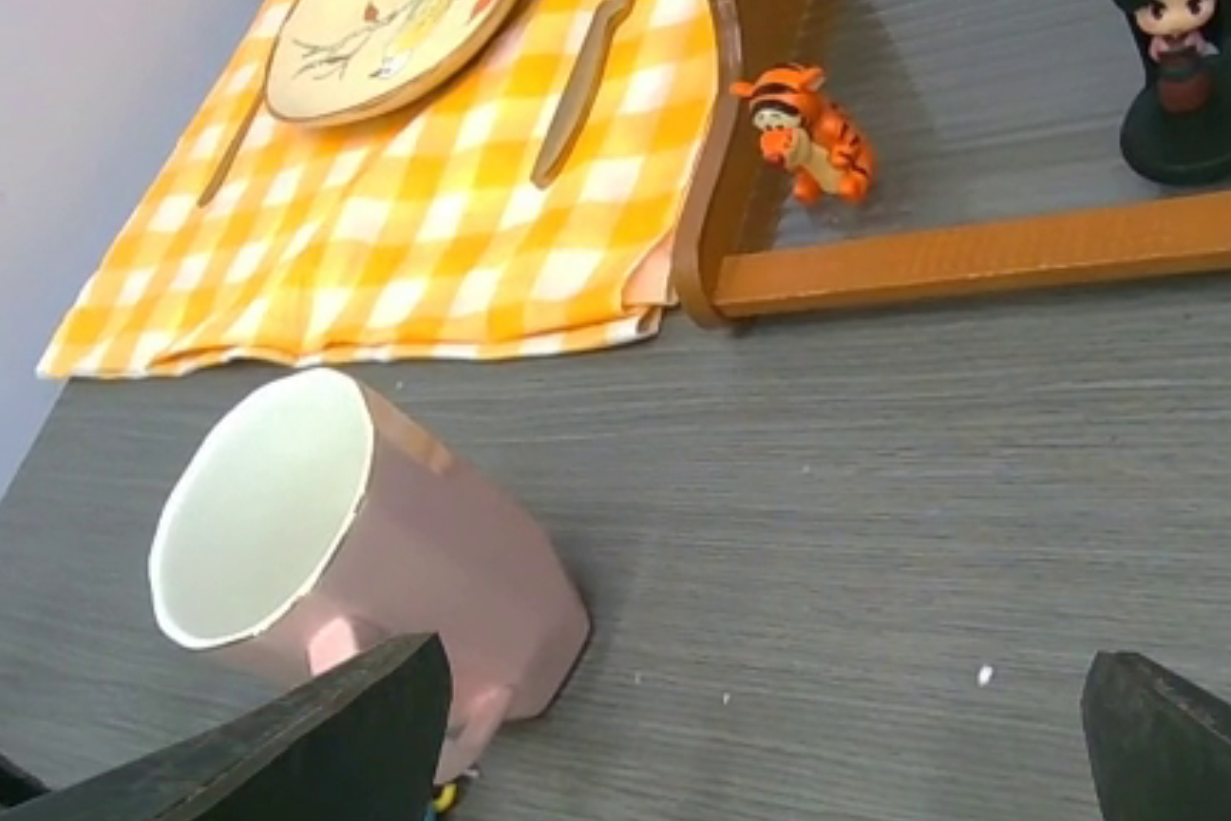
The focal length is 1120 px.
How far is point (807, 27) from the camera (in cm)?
43.0
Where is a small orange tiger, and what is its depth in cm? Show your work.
Location: (810, 138)
Edges: (765, 73), (849, 198)
Apparent size = √((849 − 765)² + (198 − 73)²) = 151 px
True size ≈ 4.7 cm
Depth = focal length × true size ÷ apparent size = 1120 × 4.7 ÷ 151 = 34.9 cm
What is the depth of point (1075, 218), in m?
0.322
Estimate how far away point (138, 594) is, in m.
0.506
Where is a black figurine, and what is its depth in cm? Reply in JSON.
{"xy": [1209, 115], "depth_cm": 31.3}
